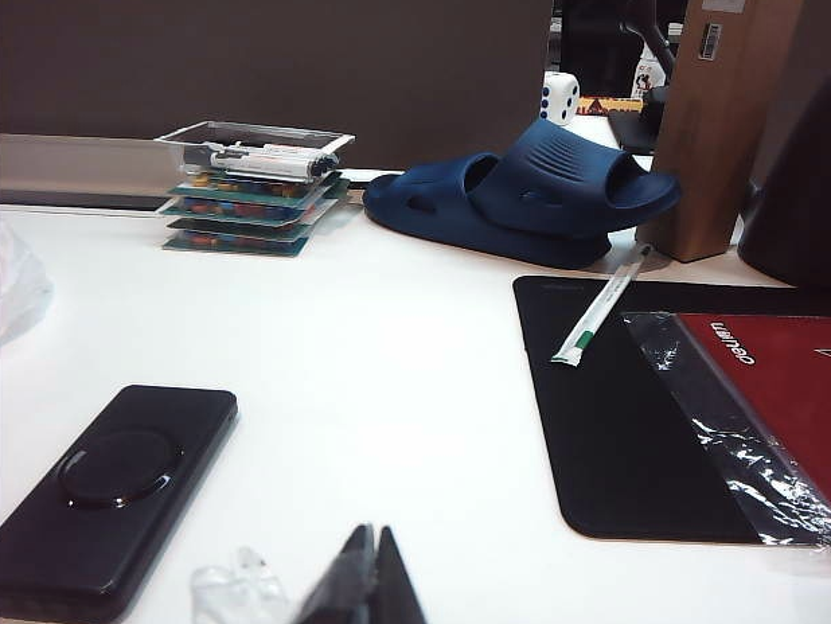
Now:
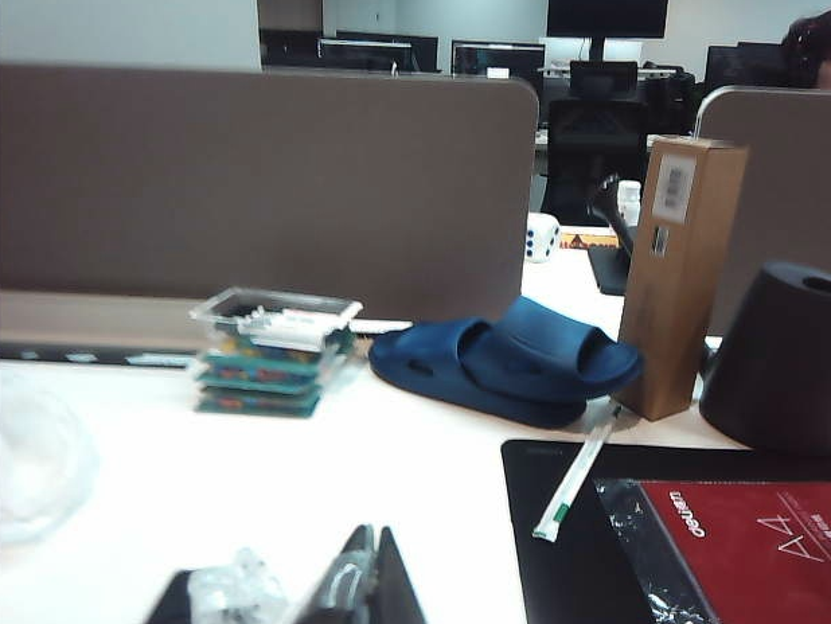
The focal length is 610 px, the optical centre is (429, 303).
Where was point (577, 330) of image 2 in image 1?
[605, 153]
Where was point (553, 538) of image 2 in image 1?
[575, 363]
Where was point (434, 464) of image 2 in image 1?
[437, 299]
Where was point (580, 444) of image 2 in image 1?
[604, 281]
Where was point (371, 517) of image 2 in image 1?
[364, 345]
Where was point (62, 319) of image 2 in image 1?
[18, 163]
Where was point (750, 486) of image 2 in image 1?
[803, 319]
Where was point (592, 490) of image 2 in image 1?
[619, 322]
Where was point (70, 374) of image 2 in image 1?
[25, 214]
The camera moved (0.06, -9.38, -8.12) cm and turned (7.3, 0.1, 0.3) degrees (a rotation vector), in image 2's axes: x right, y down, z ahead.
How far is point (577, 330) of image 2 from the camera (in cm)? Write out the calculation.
In image 1: (605, 153)
Lens distortion: small
With the camera's turn undone = (605, 153) rotated by (-7.3, -0.1, -0.3) degrees = (599, 233)
Shift in y = 233 - 330 = -97 px
Pixels from centre = 233 - 303 = -70 px
Depth = (focal length * move down - pixels from centre * move ahead) / shift = (610 * (-9.38) - (-70) * (-8.12)) / (-97) = (-5721.8 - 568.4) / (-97) = -6290.2 / (-97) = 64.8 cm
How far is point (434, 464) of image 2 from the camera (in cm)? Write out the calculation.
In image 1: (437, 299)
Lens distortion: small
With the camera's turn undone = (437, 299) rotated by (-7.3, -0.1, -0.3) degrees = (436, 377)
Shift in y = 377 - 464 = -87 px
Pixels from centre = 377 - 303 = 74 px
Depth = (focal length * move down - pixels from centre * move ahead) / shift = (610 * (-9.38) - 74 * (-8.12)) / (-87) = (-5721.8 - (-600.88)) / (-87) = -5120.92 / (-87) = 58.9 cm
